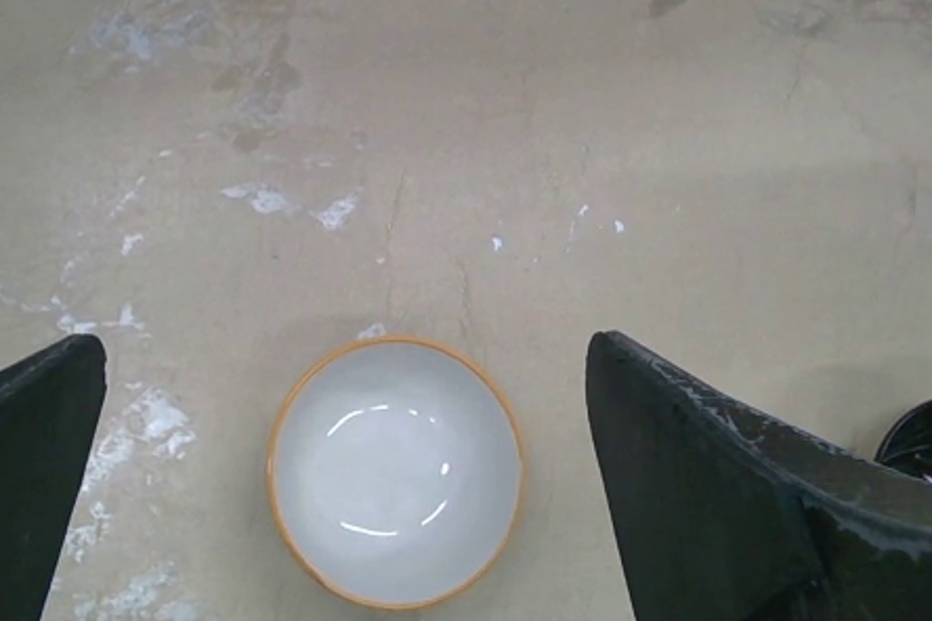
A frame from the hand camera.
Width across the pale bowl @ [395, 473], please. (in centimeters) Number only.

11.2

